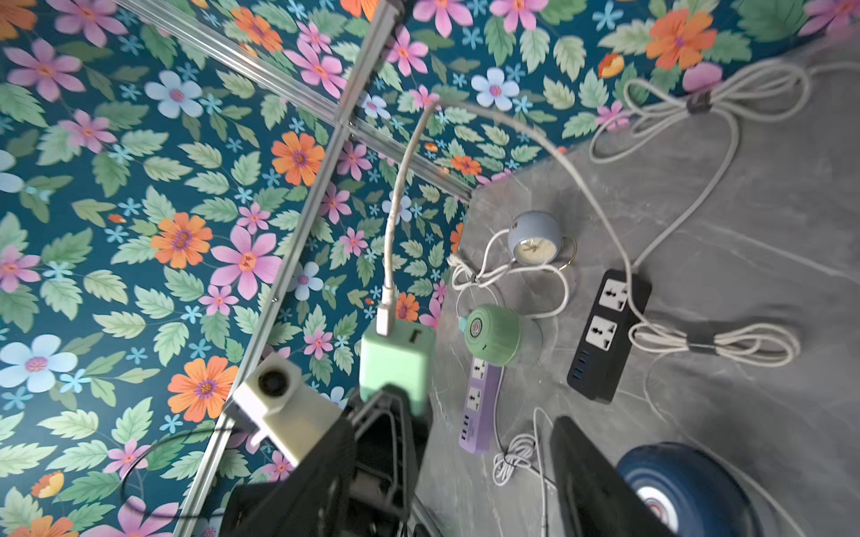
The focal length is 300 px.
Distance of the mint-green grinder from the lens, in inches? Tell me briefly.

About 17.4 inches.

What's the fingertip-to-target distance if the target is the pale blue alarm clock, in inches? Tell me briefly.

16.1 inches.

find the forward offset of the black power strip from the fingertips along the gripper's axis
(Unit: inches) Tell me briefly.

Roughly 9.4 inches ahead of the tips.

